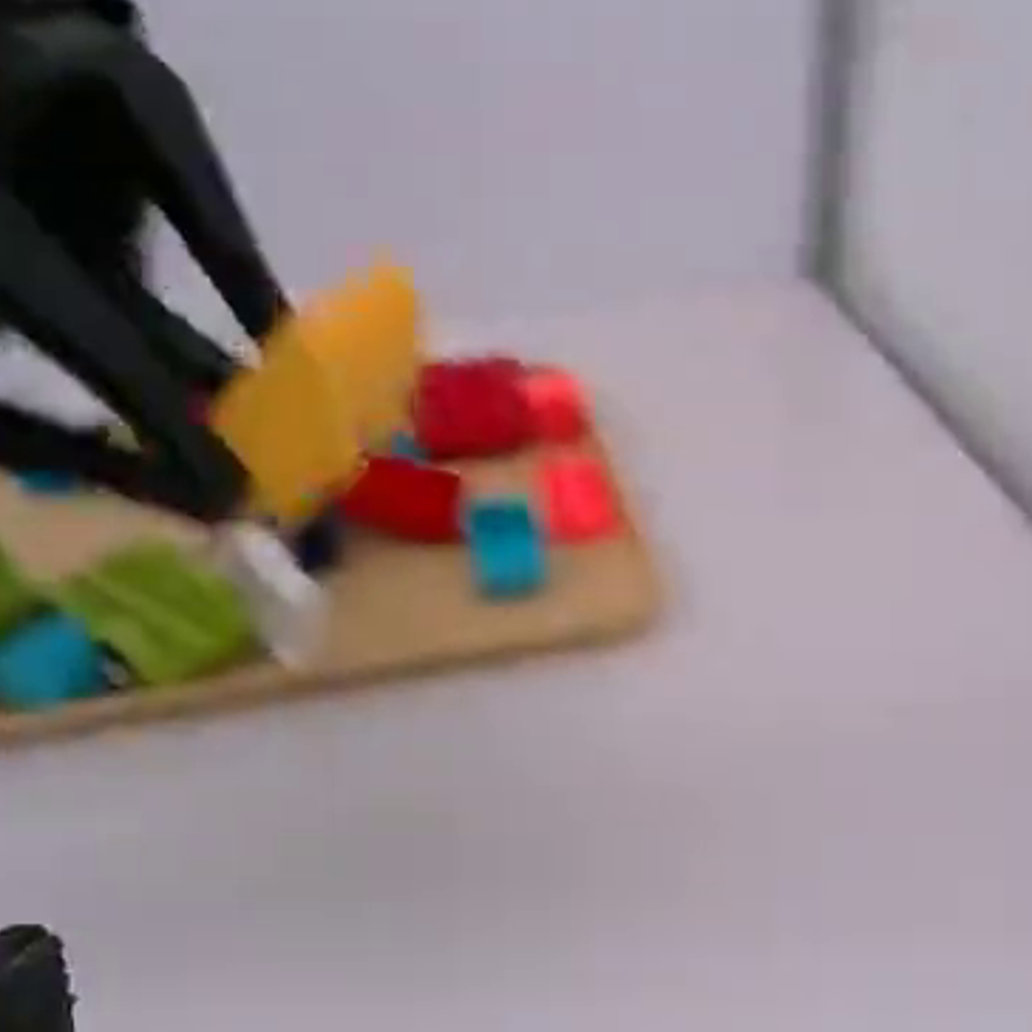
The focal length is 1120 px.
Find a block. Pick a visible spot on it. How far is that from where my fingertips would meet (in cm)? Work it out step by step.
Where the fingertips would meet: at (606, 982), depth ≈ 9.5 cm
Block: at (497, 520), depth ≈ 52.4 cm
Ahead = object depth - fingertip depth = 52.4 - 9.5 = 42.9 cm
Right of the fingertips ≈ -4.8 cm
Down from the fingertips ≈ -6.0 cm
Straight-line distance = √(ahead² + right² + down²) = √(42.9² + (-4.8)² + (-6.0)²) = 43.6 cm
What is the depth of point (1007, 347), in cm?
59.5
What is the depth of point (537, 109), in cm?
72.7
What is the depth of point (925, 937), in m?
0.357
